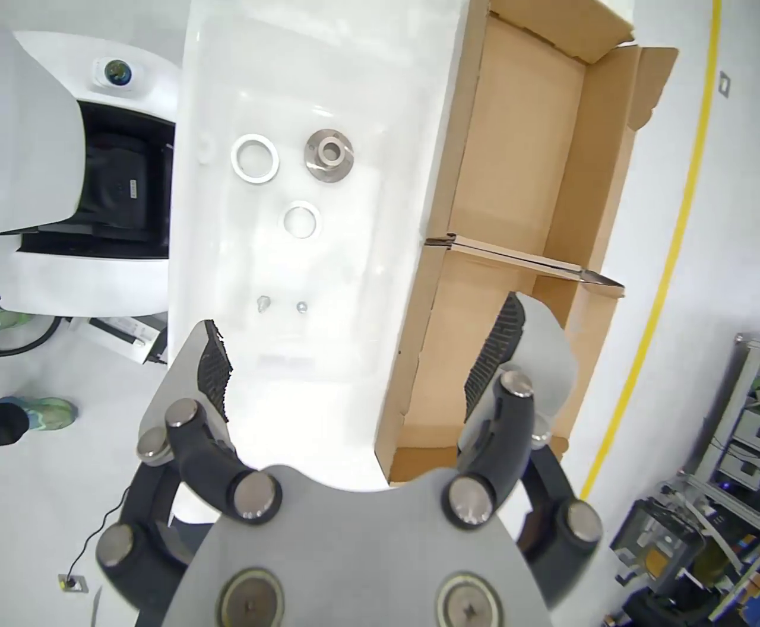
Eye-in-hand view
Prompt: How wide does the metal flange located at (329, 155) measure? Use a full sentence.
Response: The breadth of the metal flange located at (329, 155) is about 5.6 cm.

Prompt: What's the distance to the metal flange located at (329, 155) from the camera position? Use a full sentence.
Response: The camera depth at the metal flange located at (329, 155) is 31.3 cm.

